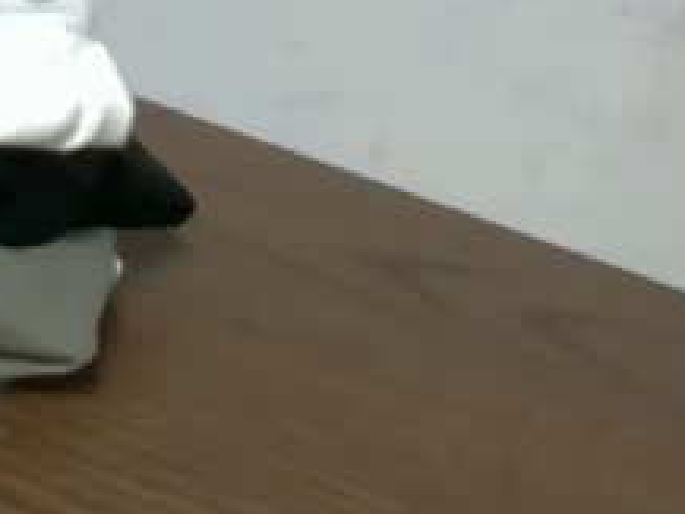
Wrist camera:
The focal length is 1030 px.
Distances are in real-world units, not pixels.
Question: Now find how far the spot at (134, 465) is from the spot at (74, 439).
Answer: 22 millimetres.

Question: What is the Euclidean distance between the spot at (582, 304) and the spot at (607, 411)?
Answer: 104 millimetres.

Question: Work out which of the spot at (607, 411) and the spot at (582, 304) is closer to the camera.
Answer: The spot at (607, 411).

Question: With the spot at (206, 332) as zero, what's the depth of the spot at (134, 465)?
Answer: -82 millimetres.

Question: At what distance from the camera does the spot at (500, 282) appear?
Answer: 553 millimetres.

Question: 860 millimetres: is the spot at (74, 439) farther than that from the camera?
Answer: Nope.

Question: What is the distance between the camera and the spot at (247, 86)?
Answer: 618 millimetres.

